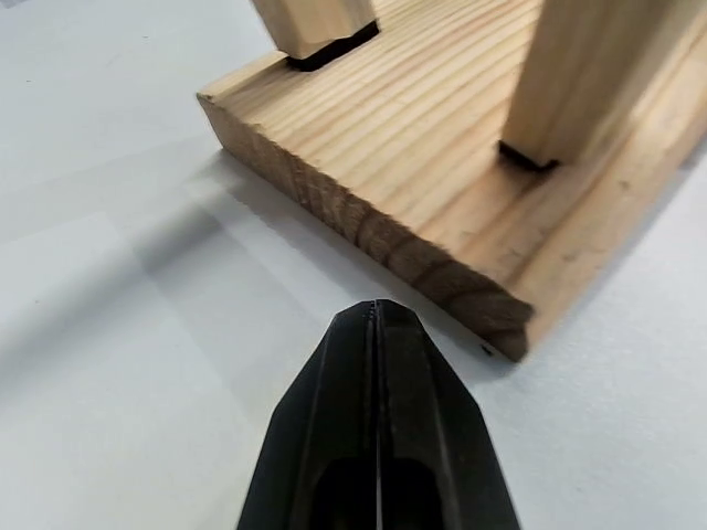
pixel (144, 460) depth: 0.08 m
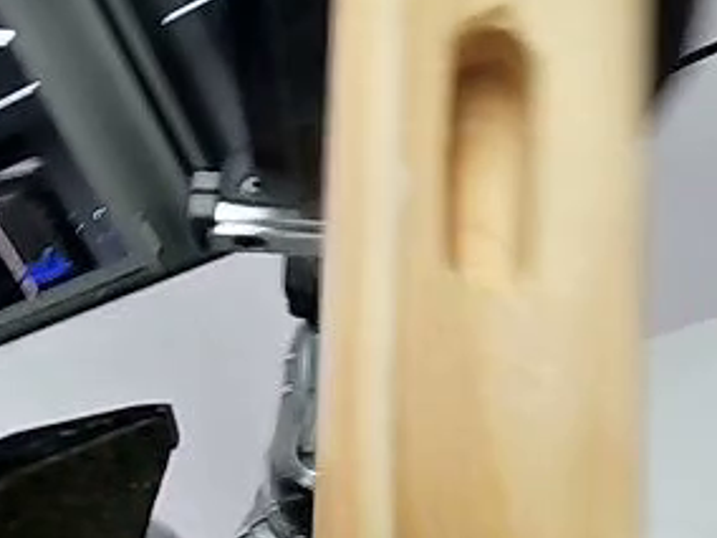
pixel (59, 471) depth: 0.08 m
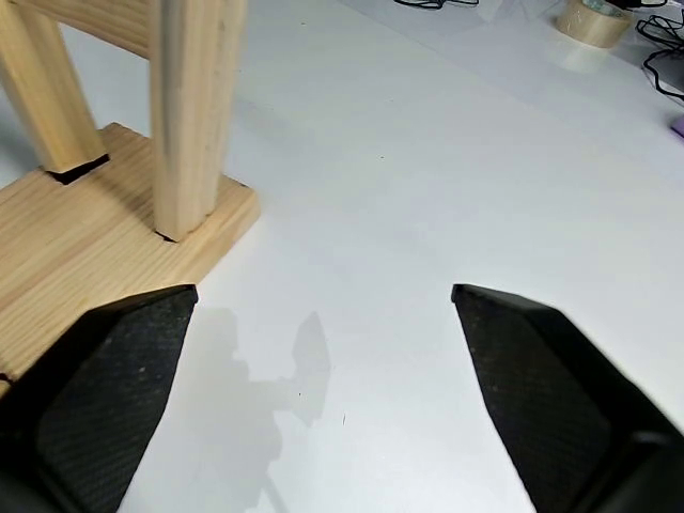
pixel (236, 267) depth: 0.22 m
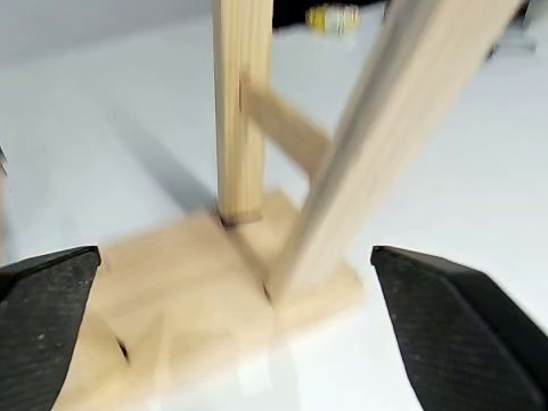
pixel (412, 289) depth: 0.08 m
